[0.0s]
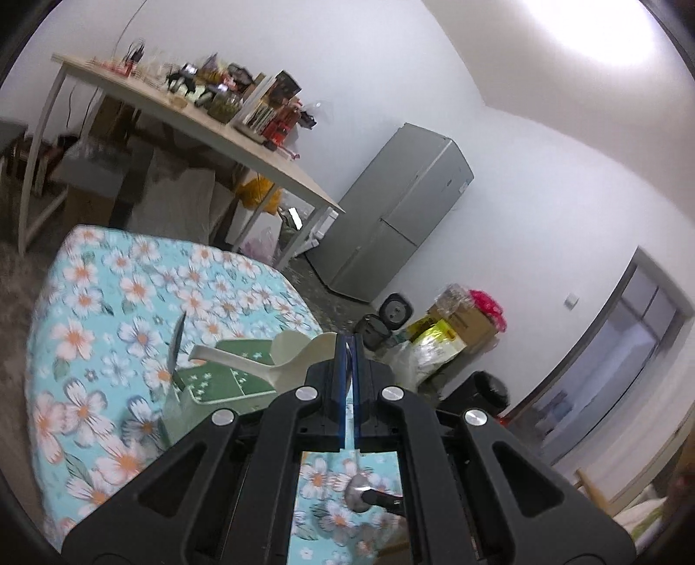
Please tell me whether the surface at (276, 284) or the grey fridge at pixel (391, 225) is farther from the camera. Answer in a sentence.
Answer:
Of the surface at (276, 284) and the grey fridge at pixel (391, 225), the one sitting further away is the grey fridge at pixel (391, 225).
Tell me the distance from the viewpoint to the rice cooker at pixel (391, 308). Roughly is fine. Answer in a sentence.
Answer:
Along the camera's viewing axis, the rice cooker at pixel (391, 308) is 2.0 metres out.
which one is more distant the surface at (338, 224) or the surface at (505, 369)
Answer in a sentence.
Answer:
Comparing the surface at (338, 224) with the surface at (505, 369), the object at greater depth is the surface at (338, 224).
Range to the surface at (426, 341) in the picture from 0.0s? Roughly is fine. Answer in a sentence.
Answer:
In camera coordinates, the surface at (426, 341) in the picture from 0.0s has a depth of 1.7 metres.
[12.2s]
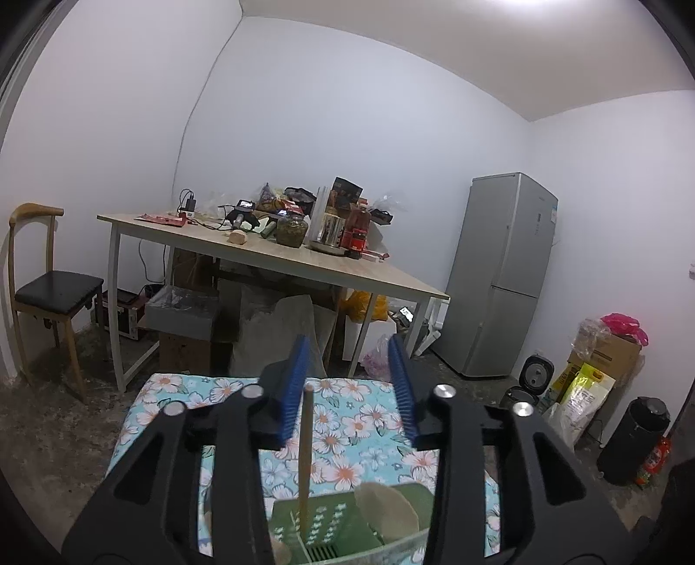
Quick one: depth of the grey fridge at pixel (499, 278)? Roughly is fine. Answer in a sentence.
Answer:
The camera's distance to the grey fridge at pixel (499, 278) comes out to 1.7 metres.
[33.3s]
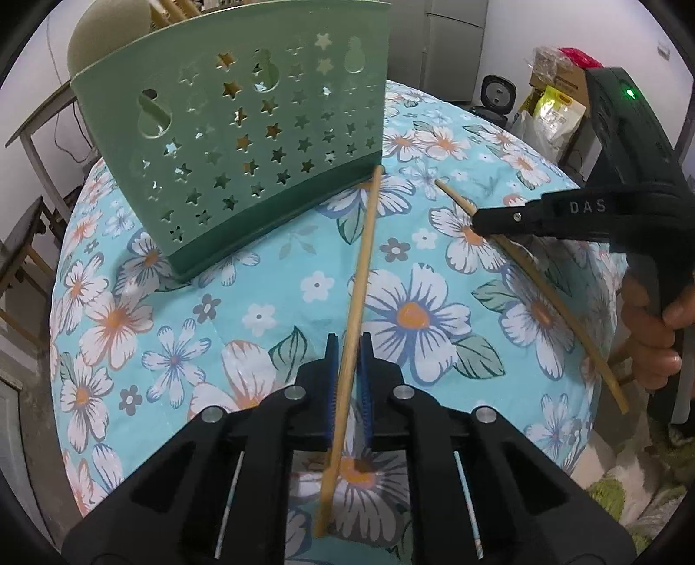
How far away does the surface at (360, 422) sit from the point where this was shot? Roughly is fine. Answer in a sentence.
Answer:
Looking through the camera, the surface at (360, 422) is about 0.1 metres away.
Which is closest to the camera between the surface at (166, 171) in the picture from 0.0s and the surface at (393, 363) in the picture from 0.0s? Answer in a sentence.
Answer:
Comparing the surface at (166, 171) in the picture from 0.0s and the surface at (393, 363) in the picture from 0.0s, the smaller distance from the camera belongs to the surface at (166, 171) in the picture from 0.0s.
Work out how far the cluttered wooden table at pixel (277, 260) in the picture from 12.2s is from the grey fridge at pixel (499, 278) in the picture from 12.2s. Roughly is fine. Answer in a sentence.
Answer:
As the crow flies, the cluttered wooden table at pixel (277, 260) in the picture from 12.2s to the grey fridge at pixel (499, 278) in the picture from 12.2s is 1.6 metres.
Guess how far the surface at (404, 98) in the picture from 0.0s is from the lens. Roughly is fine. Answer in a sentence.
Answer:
The surface at (404, 98) in the picture from 0.0s has a depth from the camera of 2.1 metres.
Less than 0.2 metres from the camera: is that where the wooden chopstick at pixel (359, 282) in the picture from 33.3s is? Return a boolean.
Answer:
True
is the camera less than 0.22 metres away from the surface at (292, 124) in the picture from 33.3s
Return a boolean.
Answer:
True
